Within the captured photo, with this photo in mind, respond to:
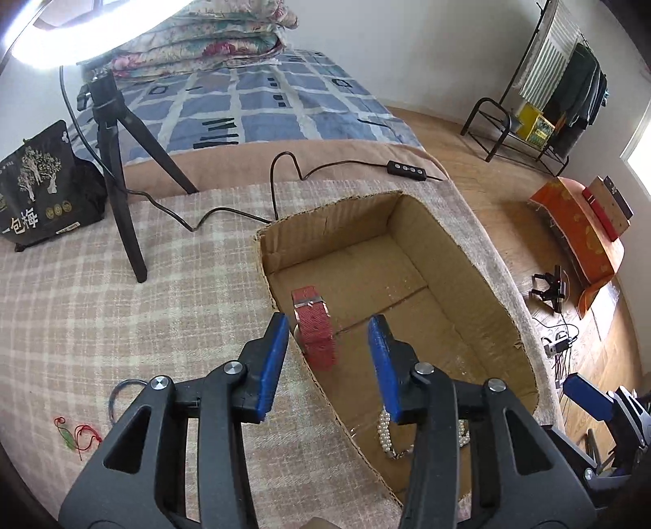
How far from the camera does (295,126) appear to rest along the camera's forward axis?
1.427ft

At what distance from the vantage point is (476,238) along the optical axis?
32.3 centimetres

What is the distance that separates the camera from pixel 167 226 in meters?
0.241

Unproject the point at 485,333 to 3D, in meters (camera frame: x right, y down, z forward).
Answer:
(0.159, 0.077, 0.207)

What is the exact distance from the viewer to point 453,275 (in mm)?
229

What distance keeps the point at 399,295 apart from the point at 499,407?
194 millimetres

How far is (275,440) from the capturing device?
0.154 m

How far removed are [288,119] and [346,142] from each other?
0.148m

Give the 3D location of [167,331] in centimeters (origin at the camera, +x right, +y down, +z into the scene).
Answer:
(-14.2, 6.6, 18.3)

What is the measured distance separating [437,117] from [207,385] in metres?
2.050

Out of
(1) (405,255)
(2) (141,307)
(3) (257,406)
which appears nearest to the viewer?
(3) (257,406)

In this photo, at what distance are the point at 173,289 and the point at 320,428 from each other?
0.594 ft

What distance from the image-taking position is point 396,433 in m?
0.163

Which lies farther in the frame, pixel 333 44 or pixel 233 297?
pixel 333 44

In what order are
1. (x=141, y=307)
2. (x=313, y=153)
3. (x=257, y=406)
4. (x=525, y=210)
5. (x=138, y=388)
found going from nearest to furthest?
1. (x=257, y=406)
2. (x=138, y=388)
3. (x=141, y=307)
4. (x=313, y=153)
5. (x=525, y=210)

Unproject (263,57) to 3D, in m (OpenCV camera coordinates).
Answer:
(-0.227, -0.709, 0.660)

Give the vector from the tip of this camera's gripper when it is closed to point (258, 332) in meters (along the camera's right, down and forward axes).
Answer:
(-0.058, 0.030, 0.073)

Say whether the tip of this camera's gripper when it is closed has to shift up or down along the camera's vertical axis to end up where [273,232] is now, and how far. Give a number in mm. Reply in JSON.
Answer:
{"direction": "up", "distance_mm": 55}

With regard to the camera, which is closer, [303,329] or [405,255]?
[303,329]

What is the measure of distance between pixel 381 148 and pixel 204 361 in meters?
0.413

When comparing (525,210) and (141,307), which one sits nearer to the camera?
(141,307)

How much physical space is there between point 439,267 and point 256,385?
22.1cm

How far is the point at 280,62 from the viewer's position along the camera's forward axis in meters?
0.747

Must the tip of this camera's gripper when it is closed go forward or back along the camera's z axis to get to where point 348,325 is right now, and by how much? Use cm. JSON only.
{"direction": "forward", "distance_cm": 8.7}

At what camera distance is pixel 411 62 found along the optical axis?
3.800 ft

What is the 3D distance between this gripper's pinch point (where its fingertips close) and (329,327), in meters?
0.028

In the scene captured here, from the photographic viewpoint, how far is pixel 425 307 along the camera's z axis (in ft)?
0.800
